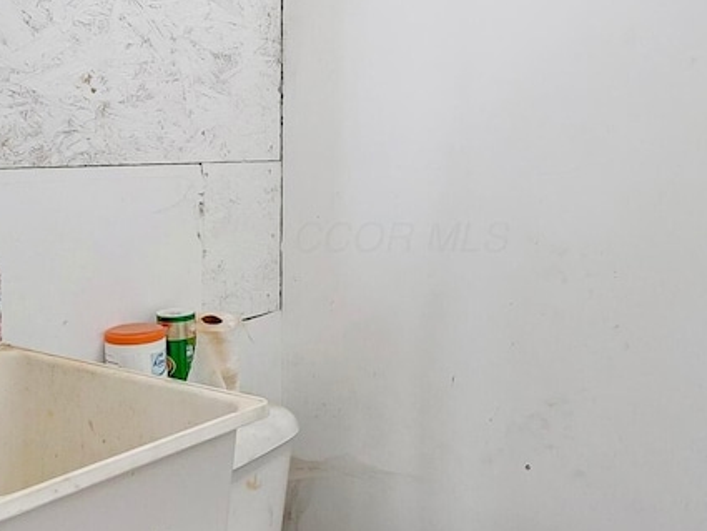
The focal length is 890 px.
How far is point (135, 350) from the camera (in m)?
1.52
